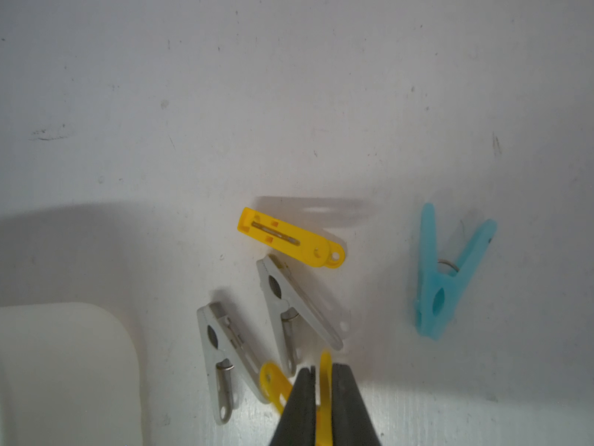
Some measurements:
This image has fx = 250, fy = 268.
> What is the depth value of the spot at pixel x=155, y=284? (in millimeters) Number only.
148
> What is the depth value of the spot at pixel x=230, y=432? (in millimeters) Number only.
132
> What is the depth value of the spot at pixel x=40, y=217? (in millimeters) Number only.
167
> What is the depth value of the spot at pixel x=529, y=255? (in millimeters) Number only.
118
